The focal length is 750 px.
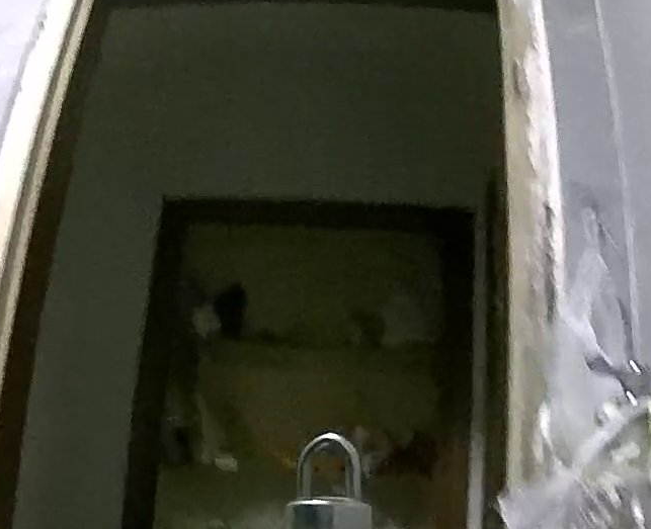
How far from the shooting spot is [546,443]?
2.566 ft

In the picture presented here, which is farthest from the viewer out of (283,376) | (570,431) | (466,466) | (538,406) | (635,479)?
(283,376)

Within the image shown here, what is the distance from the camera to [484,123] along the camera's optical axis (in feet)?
7.411

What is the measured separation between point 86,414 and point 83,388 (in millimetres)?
77

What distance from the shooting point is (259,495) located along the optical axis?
202.6cm

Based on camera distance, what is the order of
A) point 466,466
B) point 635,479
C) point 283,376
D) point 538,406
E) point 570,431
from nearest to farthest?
point 635,479 < point 570,431 < point 538,406 < point 466,466 < point 283,376

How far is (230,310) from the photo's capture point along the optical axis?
2.253m

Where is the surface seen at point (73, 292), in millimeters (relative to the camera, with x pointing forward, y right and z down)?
(2198, -763, 68)

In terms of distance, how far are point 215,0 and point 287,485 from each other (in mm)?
1335

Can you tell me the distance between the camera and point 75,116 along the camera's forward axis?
116.0 cm

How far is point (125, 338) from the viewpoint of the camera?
2.143 m

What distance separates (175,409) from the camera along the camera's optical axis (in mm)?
2120

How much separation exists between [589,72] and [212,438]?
1.497m

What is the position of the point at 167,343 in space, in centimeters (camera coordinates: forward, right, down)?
(215.2, -46.0, 22.3)

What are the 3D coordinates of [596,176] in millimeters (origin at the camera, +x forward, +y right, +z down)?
(950, 356, -127)

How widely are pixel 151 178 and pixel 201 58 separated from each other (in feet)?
1.379

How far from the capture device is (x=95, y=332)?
7.055 feet

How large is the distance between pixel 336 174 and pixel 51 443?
3.830 ft

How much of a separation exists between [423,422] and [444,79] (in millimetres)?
1002

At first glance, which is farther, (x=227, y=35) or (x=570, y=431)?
(x=227, y=35)

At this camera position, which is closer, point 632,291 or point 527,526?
point 527,526

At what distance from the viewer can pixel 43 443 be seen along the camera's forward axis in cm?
200.8

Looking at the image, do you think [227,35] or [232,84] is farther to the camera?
[232,84]
